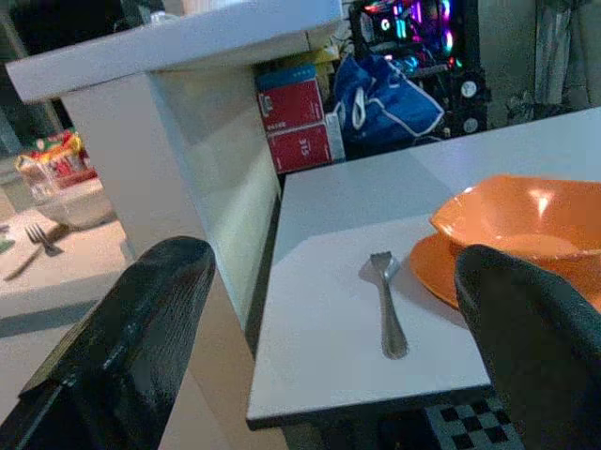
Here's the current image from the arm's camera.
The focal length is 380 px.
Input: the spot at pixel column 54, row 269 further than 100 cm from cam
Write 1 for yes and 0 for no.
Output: 0
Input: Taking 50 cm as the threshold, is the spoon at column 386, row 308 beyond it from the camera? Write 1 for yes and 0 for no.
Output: 0
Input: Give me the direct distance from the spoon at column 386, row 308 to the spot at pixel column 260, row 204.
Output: Approximately 43.0 cm.
